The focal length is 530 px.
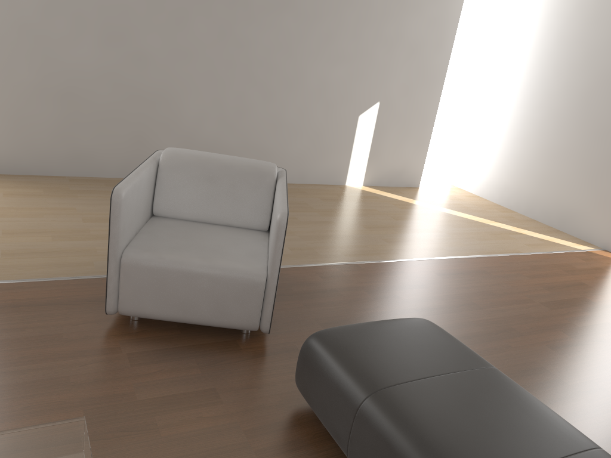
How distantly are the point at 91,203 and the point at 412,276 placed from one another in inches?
95.0

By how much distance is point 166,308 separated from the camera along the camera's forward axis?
2392mm

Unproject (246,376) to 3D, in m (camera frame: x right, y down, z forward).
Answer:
(-0.25, 0.63, 2.24)

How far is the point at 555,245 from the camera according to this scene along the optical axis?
4.95 meters

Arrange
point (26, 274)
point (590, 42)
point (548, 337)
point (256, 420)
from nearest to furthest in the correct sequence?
point (256, 420) → point (26, 274) → point (548, 337) → point (590, 42)

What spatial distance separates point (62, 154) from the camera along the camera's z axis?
4403 millimetres

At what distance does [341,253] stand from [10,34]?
9.66 ft

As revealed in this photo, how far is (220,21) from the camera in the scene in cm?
460

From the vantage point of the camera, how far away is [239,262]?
2.41 m

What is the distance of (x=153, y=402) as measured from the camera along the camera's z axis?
1994 mm

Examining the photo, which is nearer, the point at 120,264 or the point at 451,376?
the point at 451,376

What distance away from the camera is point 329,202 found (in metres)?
5.07

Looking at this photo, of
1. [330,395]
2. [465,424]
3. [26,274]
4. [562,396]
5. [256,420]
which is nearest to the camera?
[465,424]

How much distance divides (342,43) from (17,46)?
112 inches

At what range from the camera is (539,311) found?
3411mm

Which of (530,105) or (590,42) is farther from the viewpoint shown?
(530,105)

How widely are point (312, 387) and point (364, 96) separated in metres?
4.15

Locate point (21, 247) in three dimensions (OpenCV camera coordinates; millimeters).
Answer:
(-1640, 105, 3059)

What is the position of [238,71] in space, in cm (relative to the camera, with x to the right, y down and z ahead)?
(-61, -144, 483)

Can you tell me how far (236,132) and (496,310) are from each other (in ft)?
9.55

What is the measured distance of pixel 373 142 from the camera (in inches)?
229

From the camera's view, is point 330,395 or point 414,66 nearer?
point 330,395

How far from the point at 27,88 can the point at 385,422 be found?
3.86m
